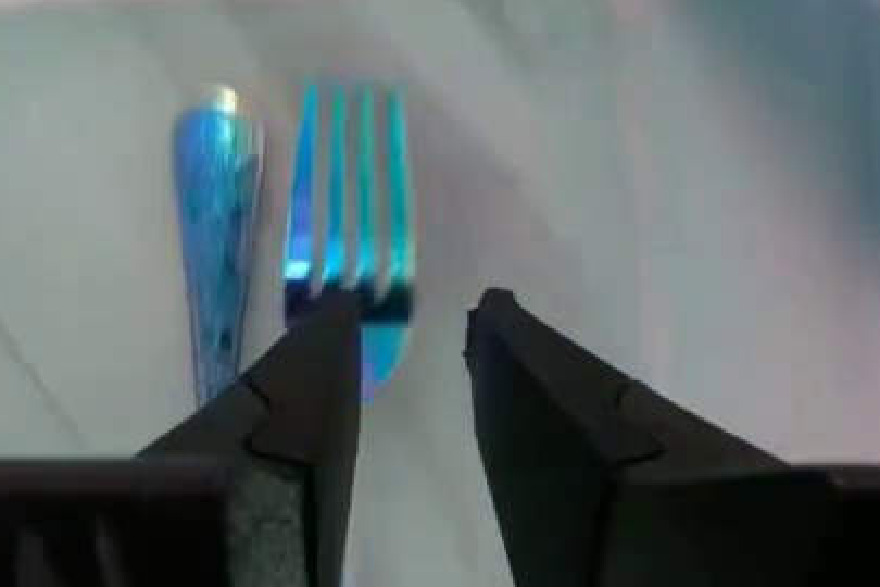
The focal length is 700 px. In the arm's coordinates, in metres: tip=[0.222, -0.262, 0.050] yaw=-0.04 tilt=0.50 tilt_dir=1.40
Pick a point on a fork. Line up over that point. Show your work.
Fork: at (350, 222)
Spot straight below the gripper: (379, 314)
Offset right in the image ~ -0.007 m
Offset up in the image ~ 0.019 m
Image right, in the arm's axes = (cos(yaw), sin(yaw)) = (cos(-0.04), sin(-0.04)) = (0.999, -0.040)
Image up, in the arm's axes = (-sin(yaw), cos(yaw)) = (0.040, 0.999)
Move = offset right * image right + offset up * image up = -0.007 * (0.999, -0.040) + 0.019 * (0.040, 0.999) = (-0.006, 0.019) m
Target = tip + move = (0.222, -0.262) + (-0.006, 0.019) = (0.216, -0.243) m
Length of the move = sqrt((-0.006)**2 + 0.019**2) = 0.01992 m
Lined up before moving (within 0.02 m)? 0.01992 < 0.02, so yes
